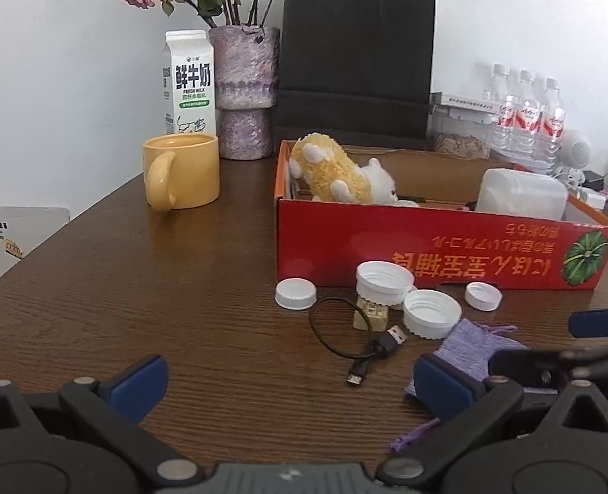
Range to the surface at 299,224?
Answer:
Somewhere near 27.6 centimeters.
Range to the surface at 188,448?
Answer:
Somewhere near 16.3 centimeters.
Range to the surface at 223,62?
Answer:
Somewhere near 58.6 centimeters.
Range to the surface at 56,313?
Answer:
Somewhere near 24.8 centimeters.
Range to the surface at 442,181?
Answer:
Somewhere near 49.6 centimeters.
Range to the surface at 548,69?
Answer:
Somewhere near 63.1 centimeters.
